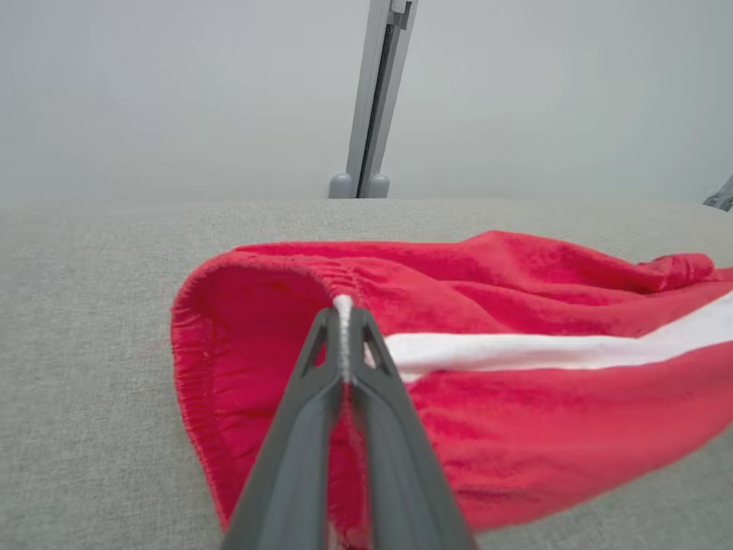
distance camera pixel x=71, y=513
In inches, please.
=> Estimated at 5 in.
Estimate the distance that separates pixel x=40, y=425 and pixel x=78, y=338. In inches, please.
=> ~2 in
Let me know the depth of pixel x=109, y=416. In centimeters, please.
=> Around 16 cm.
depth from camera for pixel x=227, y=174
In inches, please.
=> 25 in, roughly.
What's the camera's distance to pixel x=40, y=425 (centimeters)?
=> It's 16 cm away.
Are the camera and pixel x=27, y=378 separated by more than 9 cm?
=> yes
